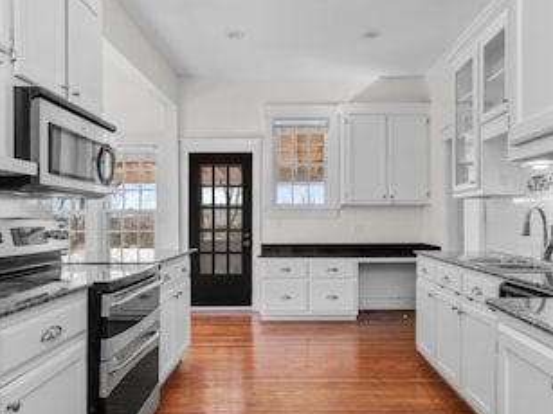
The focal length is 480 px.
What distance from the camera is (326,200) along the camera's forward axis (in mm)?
5610

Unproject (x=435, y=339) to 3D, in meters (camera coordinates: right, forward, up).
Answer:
(1.14, 3.30, -0.94)

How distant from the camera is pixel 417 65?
5196mm

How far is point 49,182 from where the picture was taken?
2137mm

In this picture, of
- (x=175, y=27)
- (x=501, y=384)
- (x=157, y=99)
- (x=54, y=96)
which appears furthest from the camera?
(x=157, y=99)

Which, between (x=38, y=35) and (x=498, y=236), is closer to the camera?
(x=38, y=35)

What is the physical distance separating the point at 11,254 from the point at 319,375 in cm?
217

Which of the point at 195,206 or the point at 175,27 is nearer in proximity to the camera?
the point at 175,27

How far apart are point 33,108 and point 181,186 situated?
3.62 metres

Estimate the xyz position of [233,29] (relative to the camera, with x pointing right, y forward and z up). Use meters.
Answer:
(-0.35, 4.30, 1.56)

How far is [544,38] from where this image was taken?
1323 millimetres

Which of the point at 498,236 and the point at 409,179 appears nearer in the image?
the point at 498,236

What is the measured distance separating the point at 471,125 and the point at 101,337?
286 centimetres

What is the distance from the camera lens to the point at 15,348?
5.02 ft

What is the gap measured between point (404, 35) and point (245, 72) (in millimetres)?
1972

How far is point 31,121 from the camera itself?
209cm

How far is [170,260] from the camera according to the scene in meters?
3.22

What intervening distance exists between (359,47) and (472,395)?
336cm

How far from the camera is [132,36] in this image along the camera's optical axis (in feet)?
13.8

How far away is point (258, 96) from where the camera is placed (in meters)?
5.82

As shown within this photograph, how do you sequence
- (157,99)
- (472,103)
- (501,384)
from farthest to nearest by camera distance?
(157,99), (472,103), (501,384)

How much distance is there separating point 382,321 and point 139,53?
11.7 ft

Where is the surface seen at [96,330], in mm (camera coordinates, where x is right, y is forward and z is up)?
(-719, 2061, -506)
